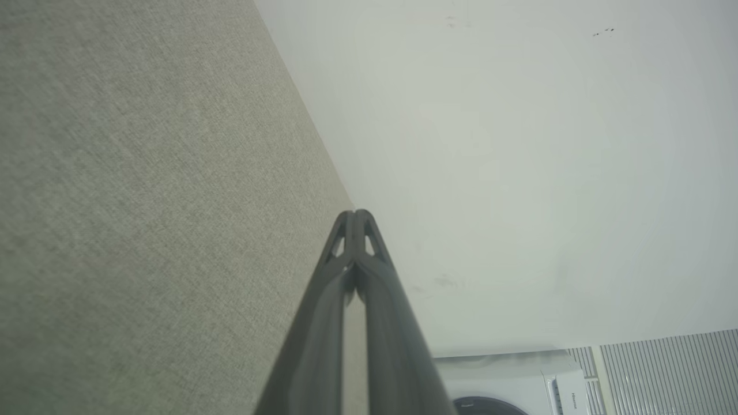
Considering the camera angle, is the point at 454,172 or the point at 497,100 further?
the point at 454,172

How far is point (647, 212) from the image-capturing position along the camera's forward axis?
0.727m

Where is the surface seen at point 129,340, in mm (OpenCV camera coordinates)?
(-118, 72, 135)

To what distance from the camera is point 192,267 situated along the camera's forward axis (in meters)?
0.174

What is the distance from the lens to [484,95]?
578mm

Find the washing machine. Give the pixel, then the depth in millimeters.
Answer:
(519, 380), 1084 millimeters

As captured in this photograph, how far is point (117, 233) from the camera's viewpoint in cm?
13.9

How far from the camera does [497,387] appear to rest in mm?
1079

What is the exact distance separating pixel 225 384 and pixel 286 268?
0.330 feet

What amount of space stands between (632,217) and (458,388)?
0.872 m

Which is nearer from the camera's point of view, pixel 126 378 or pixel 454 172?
pixel 126 378

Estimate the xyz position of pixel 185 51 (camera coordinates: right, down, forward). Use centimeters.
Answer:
(-13.4, -10.8, 20.5)

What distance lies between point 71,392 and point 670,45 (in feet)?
2.921

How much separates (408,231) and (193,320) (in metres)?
0.680

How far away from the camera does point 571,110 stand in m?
0.588

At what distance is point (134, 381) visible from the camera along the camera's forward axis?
0.134 meters

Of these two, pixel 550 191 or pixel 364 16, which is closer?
pixel 364 16

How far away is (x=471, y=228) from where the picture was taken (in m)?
0.787
